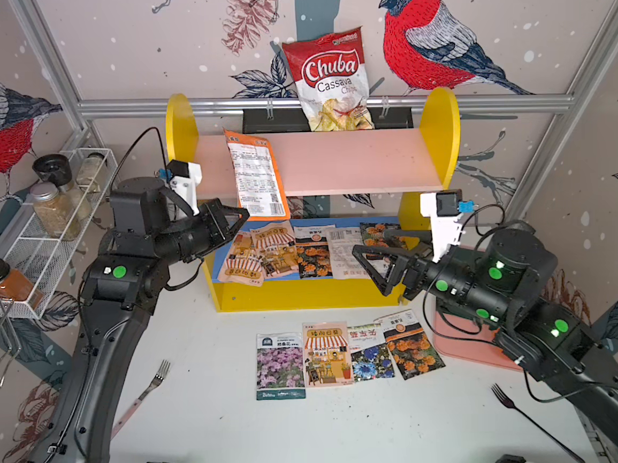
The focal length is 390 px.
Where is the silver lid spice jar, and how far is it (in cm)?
(53, 212), 72.8 cm
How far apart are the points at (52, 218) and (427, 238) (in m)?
0.680
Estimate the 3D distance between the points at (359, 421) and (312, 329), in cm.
25.1
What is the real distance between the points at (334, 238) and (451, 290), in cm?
51.6
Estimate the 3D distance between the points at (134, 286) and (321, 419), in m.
0.569
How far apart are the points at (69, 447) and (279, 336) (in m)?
0.624
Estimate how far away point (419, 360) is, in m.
0.940
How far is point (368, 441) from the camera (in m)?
0.838
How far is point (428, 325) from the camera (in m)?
0.519
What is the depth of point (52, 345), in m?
0.882
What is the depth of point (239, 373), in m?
0.928
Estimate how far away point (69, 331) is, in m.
0.948
